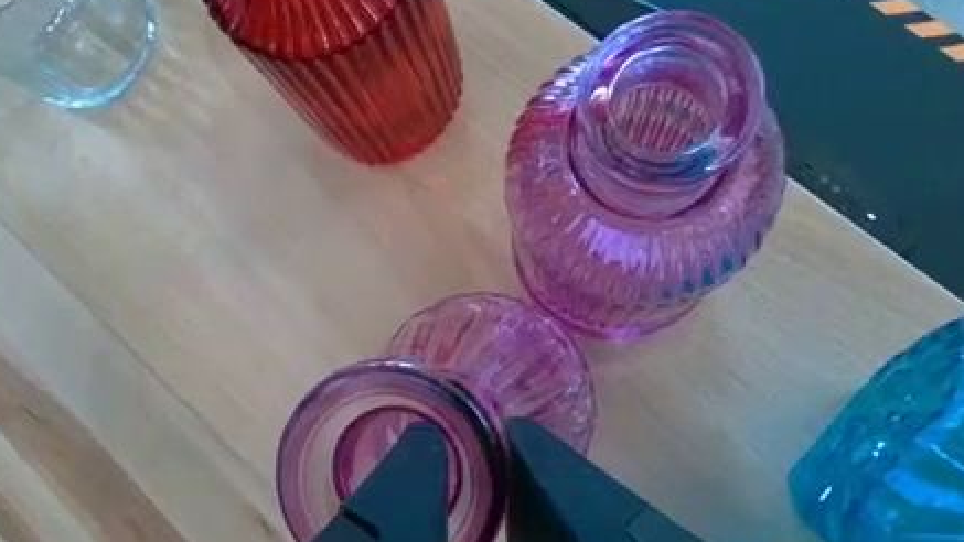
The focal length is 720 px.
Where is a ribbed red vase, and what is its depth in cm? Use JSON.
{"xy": [327, 5], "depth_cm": 16.8}
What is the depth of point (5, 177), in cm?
29.1
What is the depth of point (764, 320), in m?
0.229
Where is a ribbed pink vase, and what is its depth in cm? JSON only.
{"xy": [645, 161], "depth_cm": 14.1}
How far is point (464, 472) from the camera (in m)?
0.102
